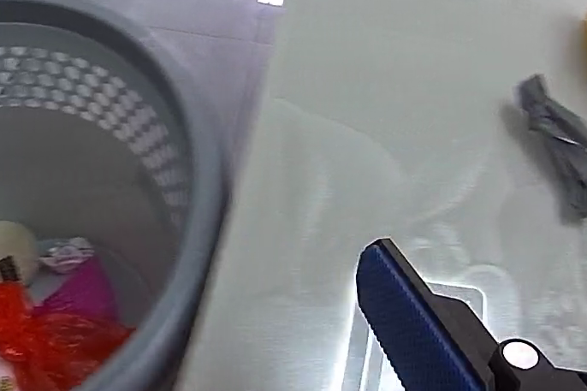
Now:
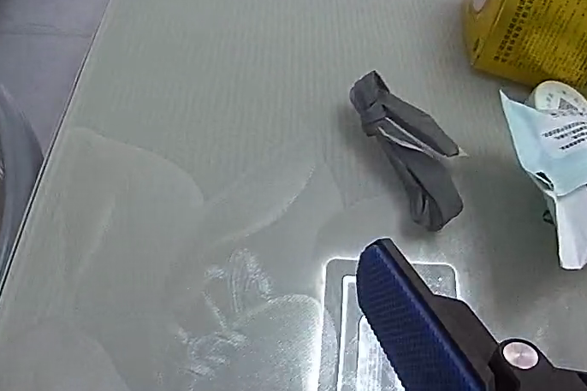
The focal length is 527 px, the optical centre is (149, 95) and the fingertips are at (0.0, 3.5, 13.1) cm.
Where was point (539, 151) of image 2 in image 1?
out of view
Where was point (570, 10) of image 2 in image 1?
out of view
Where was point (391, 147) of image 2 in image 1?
[552, 141]
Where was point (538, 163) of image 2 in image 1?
out of view
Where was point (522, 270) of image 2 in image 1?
out of view
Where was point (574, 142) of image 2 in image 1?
out of view
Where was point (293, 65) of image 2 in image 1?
[460, 62]
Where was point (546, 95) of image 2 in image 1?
out of view
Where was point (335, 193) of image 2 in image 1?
[507, 179]
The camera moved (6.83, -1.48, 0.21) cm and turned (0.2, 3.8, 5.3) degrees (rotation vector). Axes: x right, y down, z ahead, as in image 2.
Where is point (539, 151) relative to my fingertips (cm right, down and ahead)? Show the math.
Same point in image 1: out of view, so can't triangulate
Estimated depth ~ 15.1 cm
Right of the camera ~ 14.1 cm
Down from the camera ~ 2.0 cm
From the fingertips = (right, down, depth) - fingertips = (14.1, 2.0, 15.1) - (0.0, 3.5, 13.1) = (14.1, -1.5, 2.0) cm
If I closed now, would that point be between the fingertips? no
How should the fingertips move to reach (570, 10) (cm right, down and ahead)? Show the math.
Same point in image 1: out of view, so can't triangulate
Estimated depth ~ 16.9 cm
Right of the camera ~ 18.0 cm
Down from the camera ~ -3.6 cm
From the fingertips = (right, down, depth) - fingertips = (18.0, -3.6, 16.9) - (0.0, 3.5, 13.1) = (18.0, -7.1, 3.8) cm
If I closed now, would that point be between the fingertips? no
